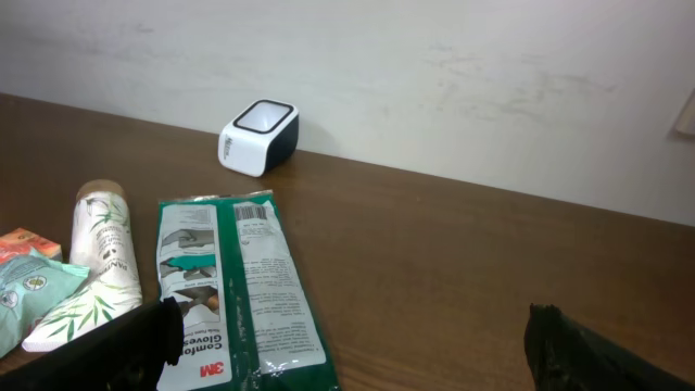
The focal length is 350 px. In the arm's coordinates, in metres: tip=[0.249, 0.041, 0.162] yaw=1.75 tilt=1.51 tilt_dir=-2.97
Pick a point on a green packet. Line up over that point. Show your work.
Green packet: pixel (254, 342)
Where the gripper would land: below the image
Offset right in the image ~ -0.055 m
Offset up in the image ~ 0.118 m
Image right, in the arm's axes = (cos(yaw), sin(yaw)) = (cos(1.75), sin(1.75)) = (-0.178, 0.984)
Image up, in the arm's axes = (-sin(yaw), cos(yaw)) = (-0.984, -0.178)
Move = offset right * image right + offset up * image up = -0.055 * (-0.178, 0.984) + 0.118 * (-0.984, -0.178) = (-0.106, -0.075) m
Goal = tip + move = (0.249, 0.041) + (-0.106, -0.075) = (0.143, -0.034) m
Distance to move = sqrt((-0.106)**2 + (-0.075)**2) = 0.130 m
Already lined up (within 0.02 m)? 0.130 >= 0.02, so no
